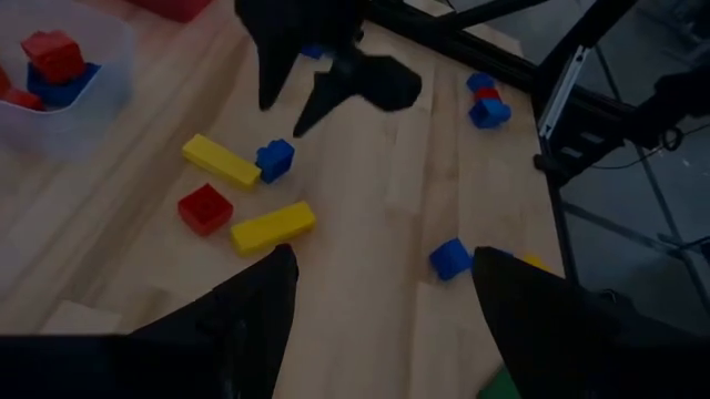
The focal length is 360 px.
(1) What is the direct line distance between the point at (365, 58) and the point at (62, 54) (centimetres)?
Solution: about 25.9 cm
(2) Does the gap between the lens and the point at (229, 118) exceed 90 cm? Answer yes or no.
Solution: no
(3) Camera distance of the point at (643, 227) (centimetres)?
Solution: about 200.7 cm
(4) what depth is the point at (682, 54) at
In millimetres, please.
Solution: about 3993 mm
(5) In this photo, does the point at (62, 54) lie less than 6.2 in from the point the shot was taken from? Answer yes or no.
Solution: no
